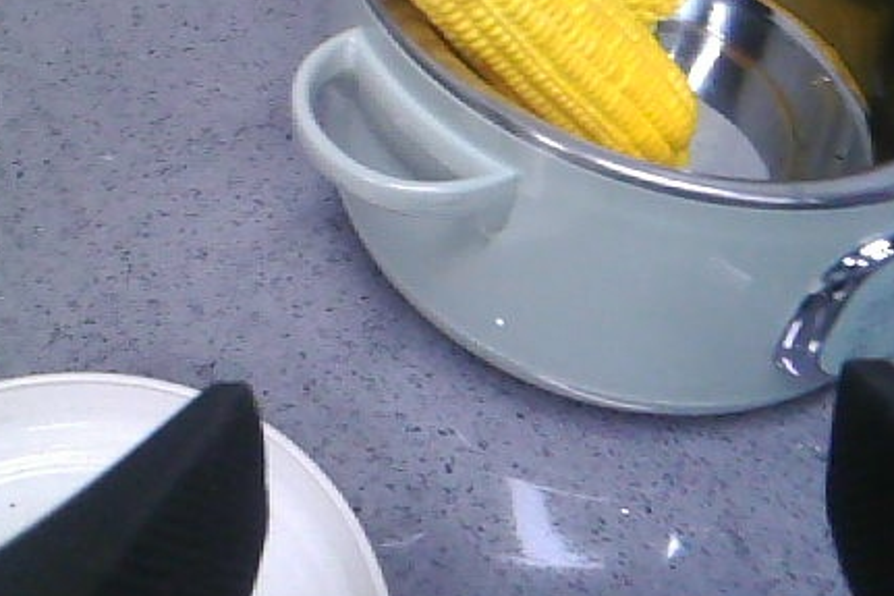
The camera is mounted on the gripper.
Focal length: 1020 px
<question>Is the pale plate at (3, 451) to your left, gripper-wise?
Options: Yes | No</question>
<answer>Yes</answer>
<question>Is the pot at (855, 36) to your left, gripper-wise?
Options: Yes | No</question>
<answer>No</answer>
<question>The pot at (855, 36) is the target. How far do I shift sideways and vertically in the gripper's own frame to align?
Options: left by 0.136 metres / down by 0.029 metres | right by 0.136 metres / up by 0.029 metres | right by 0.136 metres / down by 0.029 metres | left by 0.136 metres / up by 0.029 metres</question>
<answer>right by 0.136 metres / down by 0.029 metres</answer>
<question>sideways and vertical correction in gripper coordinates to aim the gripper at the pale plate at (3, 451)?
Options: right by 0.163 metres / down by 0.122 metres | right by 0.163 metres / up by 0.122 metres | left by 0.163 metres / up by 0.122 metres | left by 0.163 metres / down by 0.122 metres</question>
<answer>left by 0.163 metres / down by 0.122 metres</answer>
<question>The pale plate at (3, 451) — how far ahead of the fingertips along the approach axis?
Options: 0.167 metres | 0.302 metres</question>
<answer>0.167 metres</answer>
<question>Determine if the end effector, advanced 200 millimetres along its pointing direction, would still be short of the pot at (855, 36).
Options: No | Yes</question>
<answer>Yes</answer>
